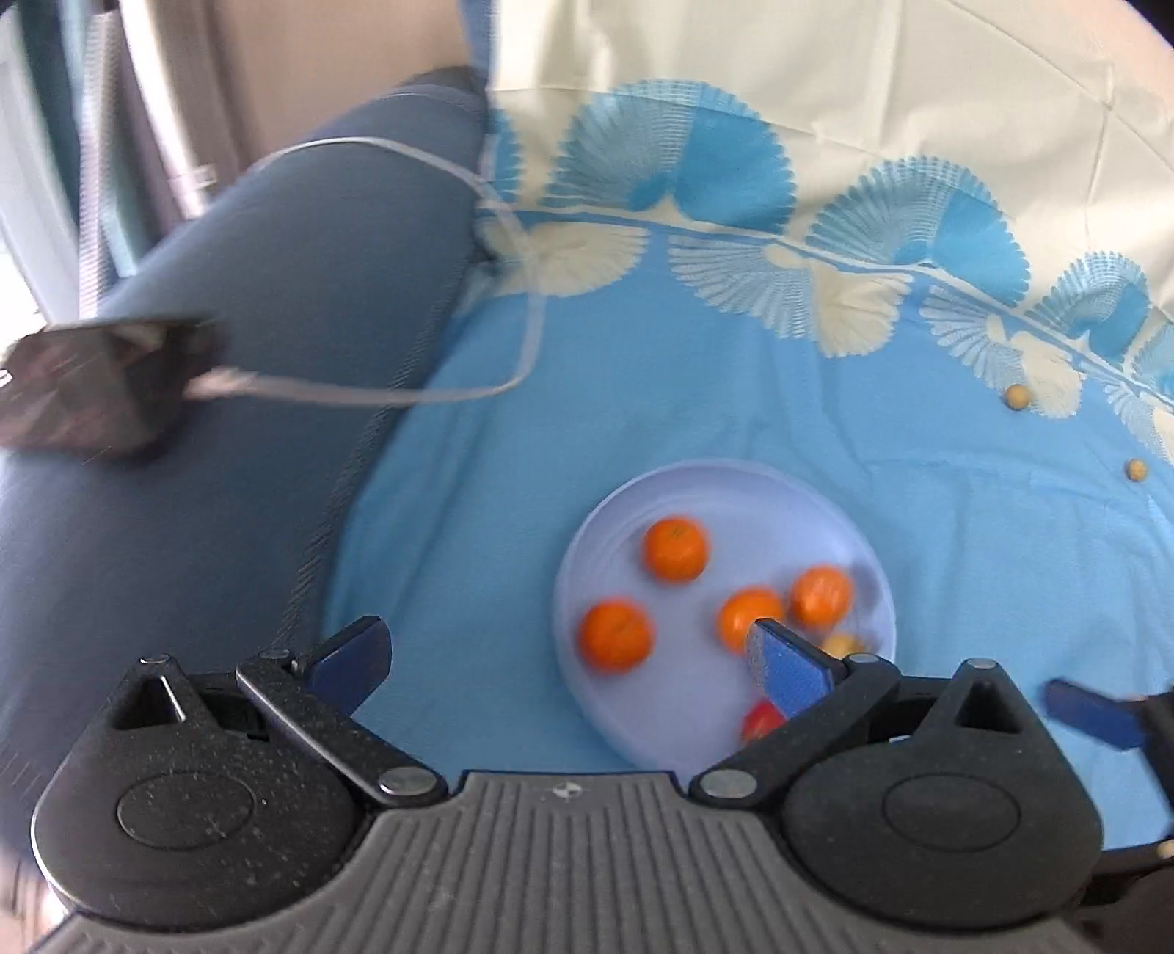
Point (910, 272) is forty-five millimetres above the bed.
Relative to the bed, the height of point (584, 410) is zero millimetres.
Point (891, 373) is zero millimetres above the bed.
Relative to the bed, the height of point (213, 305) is one hundred fifty-one millimetres.
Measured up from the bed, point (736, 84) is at one hundred eighty millimetres.
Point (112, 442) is one hundred sixty millimetres above the bed.
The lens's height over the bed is two hundred eighty millimetres.
